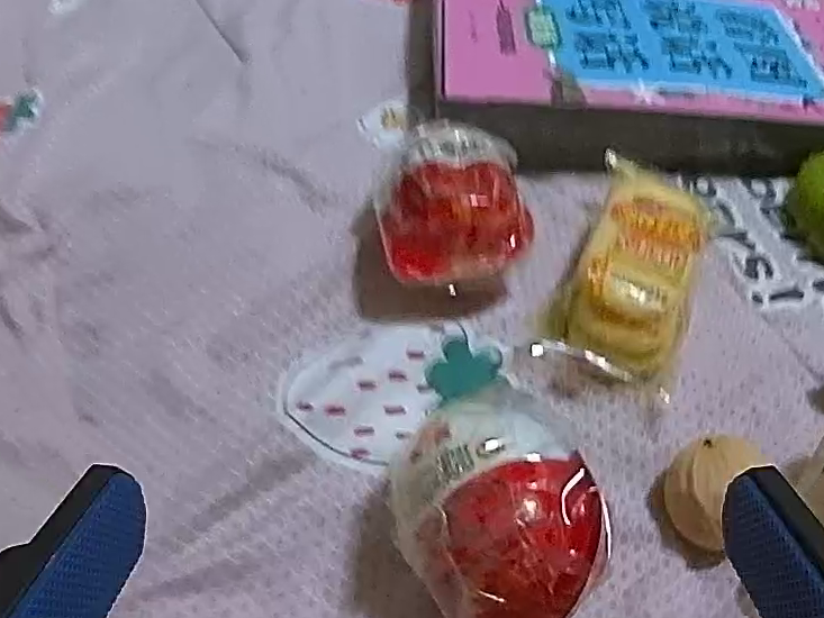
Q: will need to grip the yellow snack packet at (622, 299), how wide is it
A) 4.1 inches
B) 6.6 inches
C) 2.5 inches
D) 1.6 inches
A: D) 1.6 inches
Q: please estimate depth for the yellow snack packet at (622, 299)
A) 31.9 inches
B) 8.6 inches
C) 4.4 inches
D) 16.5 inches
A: B) 8.6 inches
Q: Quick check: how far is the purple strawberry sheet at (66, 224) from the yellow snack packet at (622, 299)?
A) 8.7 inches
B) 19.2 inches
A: A) 8.7 inches
